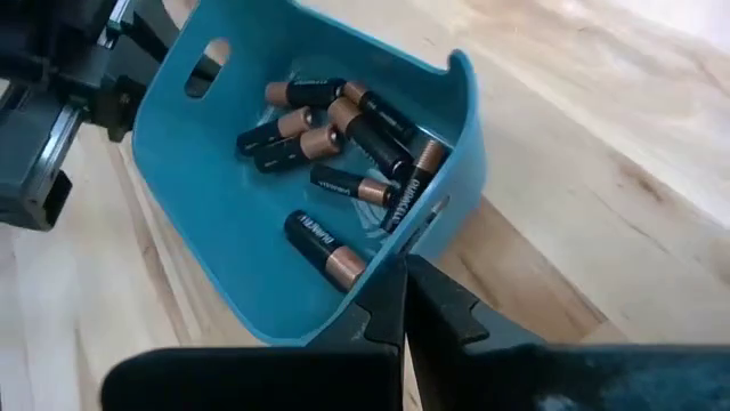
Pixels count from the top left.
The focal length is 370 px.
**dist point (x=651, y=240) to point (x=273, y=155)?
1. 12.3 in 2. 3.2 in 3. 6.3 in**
3. 6.3 in

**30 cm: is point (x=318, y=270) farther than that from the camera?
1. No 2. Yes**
1. No

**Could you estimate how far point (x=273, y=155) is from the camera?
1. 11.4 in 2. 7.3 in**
2. 7.3 in

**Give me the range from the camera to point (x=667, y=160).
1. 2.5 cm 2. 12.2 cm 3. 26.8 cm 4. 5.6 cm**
2. 12.2 cm

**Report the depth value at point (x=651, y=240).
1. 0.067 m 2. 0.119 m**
2. 0.119 m

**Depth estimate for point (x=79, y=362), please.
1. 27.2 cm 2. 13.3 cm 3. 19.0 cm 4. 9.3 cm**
1. 27.2 cm

